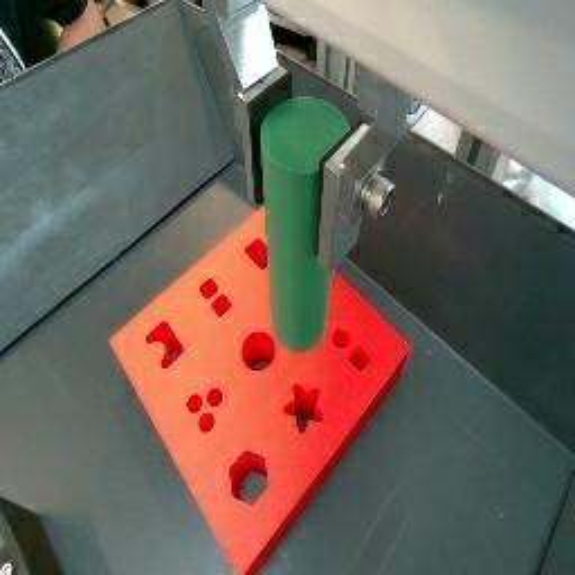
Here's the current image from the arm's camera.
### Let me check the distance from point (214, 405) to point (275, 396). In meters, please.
0.064 m

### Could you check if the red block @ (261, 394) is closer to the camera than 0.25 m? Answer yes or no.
no

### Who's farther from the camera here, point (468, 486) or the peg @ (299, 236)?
point (468, 486)

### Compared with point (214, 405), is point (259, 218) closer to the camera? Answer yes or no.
no

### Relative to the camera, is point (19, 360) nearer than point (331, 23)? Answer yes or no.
no

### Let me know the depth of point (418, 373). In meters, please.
0.402 m

